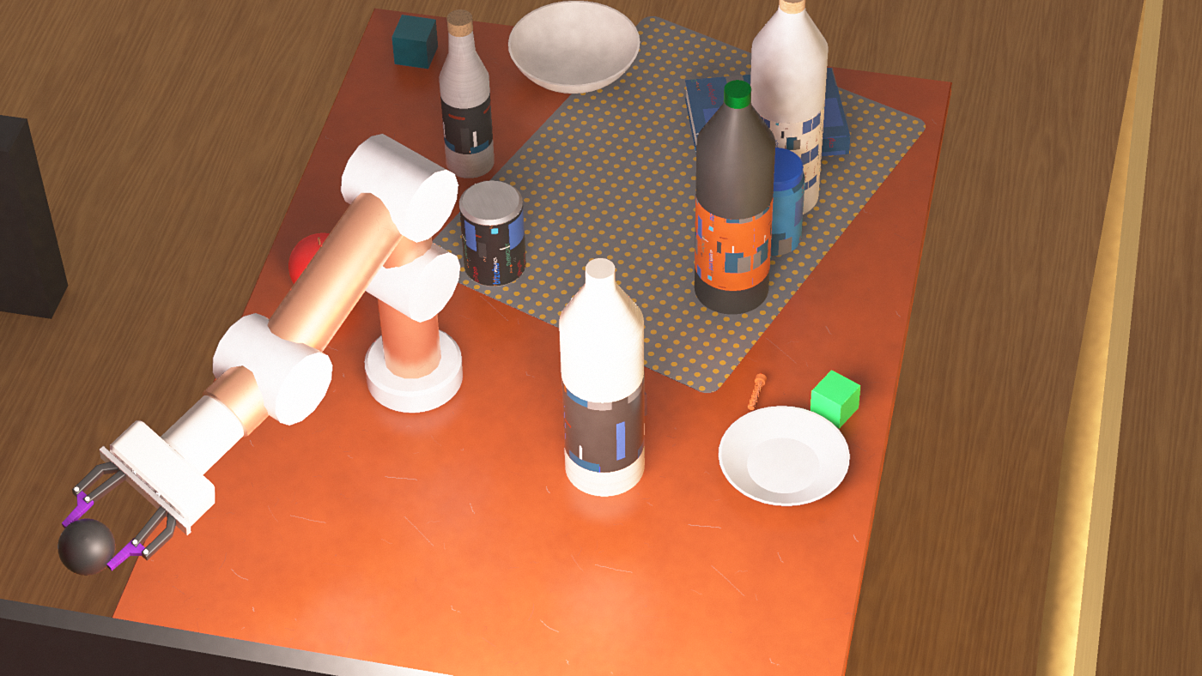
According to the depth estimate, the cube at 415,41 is 3.21 metres from the camera.
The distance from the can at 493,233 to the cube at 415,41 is 0.42 metres.
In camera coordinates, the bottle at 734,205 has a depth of 2.80 metres.
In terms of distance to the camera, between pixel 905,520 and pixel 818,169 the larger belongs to pixel 905,520.
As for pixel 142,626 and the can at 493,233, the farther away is the can at 493,233.
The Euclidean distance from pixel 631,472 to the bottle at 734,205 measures 0.32 metres.
